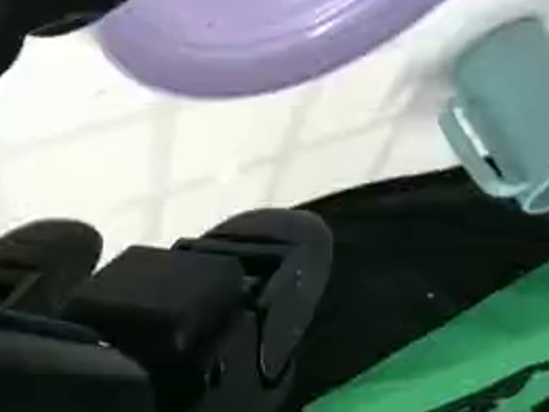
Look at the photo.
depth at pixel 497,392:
1142 millimetres
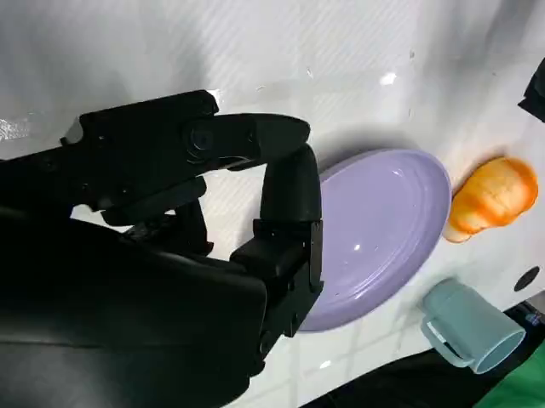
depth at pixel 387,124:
256 millimetres
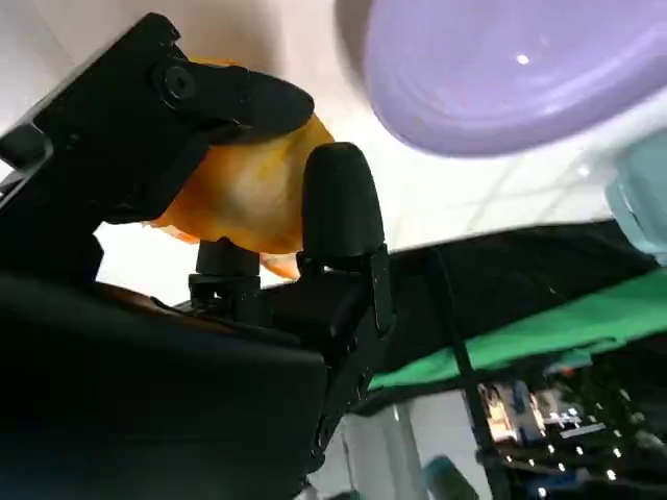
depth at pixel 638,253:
793 millimetres
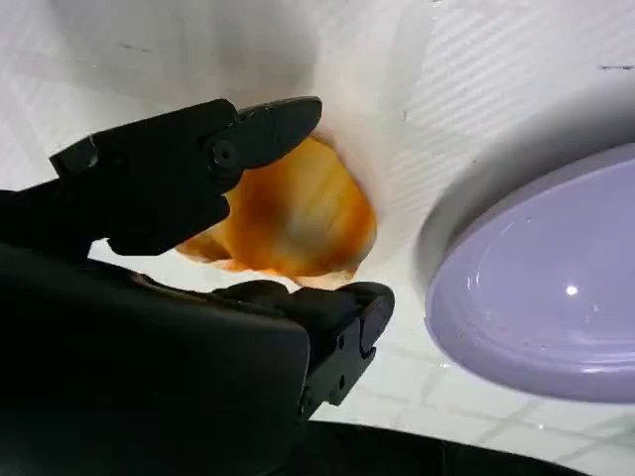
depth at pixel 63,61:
160 millimetres
